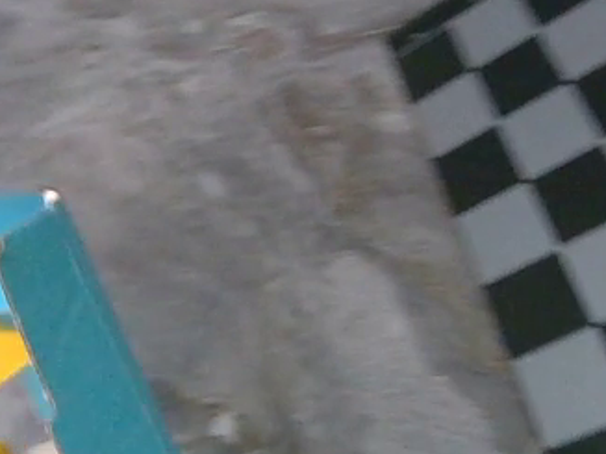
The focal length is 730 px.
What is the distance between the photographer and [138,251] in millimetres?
560

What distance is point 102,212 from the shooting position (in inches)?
23.84

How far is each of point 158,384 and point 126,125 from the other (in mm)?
247

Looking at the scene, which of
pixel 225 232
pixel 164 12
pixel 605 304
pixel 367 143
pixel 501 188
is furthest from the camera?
pixel 164 12

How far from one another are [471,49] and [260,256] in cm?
19.2

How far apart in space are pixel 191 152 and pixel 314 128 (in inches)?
4.57

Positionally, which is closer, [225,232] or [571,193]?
[571,193]

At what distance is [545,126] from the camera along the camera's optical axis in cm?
35.5

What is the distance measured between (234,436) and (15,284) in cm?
28.9

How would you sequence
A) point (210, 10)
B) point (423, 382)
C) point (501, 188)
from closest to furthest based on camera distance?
point (501, 188), point (423, 382), point (210, 10)

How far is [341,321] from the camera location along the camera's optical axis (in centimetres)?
43.0

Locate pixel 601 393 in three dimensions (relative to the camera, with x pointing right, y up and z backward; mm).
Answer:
(122, -68, -295)

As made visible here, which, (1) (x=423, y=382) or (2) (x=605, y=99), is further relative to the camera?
(1) (x=423, y=382)

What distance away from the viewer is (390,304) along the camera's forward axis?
0.415 meters

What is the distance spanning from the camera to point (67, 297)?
190 millimetres

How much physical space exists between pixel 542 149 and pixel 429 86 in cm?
8.3

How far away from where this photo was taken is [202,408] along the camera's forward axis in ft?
1.527

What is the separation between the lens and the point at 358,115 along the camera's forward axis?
484mm

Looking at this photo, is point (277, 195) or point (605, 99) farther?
point (277, 195)

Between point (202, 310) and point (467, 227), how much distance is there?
21.1 centimetres

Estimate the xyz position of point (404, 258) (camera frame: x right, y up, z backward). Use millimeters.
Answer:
(59, -18, -422)

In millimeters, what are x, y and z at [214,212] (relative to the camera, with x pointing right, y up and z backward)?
(-64, 11, -529)

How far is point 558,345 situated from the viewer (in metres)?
0.312
